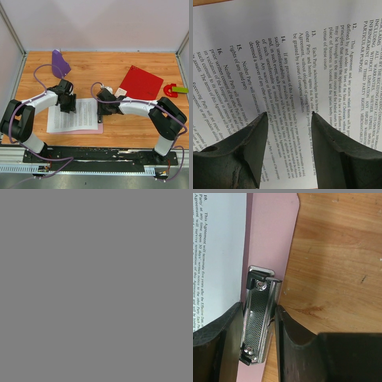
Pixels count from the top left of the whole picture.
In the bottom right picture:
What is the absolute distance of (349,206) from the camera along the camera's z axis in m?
0.114

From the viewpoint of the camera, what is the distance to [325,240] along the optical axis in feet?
0.408

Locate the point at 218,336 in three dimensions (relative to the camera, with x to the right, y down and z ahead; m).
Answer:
(-0.031, 0.023, 0.076)

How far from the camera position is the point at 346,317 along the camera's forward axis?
144 mm

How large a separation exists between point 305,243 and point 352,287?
48 mm

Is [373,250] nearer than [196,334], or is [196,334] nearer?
[196,334]

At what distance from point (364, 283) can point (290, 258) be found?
0.057 meters

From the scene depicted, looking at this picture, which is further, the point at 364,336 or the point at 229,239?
the point at 229,239

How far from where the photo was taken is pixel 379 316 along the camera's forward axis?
0.139 metres

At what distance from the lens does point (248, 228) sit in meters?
0.130

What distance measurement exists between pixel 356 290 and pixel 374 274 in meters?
0.016

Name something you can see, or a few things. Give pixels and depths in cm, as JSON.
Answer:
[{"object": "clip", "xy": [257, 319], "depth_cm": 14.9}, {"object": "pink clipboard", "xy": [270, 221], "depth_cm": 12.5}, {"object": "table", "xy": [356, 271], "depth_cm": 12.9}]

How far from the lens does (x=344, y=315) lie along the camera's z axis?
0.471 ft

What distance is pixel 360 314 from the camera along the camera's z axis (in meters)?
0.141

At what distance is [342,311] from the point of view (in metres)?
0.143

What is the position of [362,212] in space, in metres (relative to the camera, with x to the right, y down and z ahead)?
(0.048, -0.048, 0.114)

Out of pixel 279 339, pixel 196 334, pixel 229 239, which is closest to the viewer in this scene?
pixel 196 334

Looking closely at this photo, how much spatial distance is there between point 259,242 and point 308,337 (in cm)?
8.6
